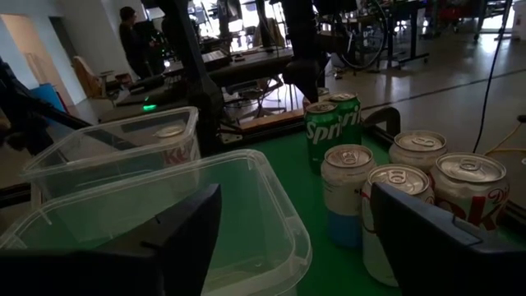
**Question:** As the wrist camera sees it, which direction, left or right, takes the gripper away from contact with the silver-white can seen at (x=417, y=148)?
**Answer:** Left.

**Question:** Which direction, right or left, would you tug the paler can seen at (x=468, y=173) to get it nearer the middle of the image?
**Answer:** Left.

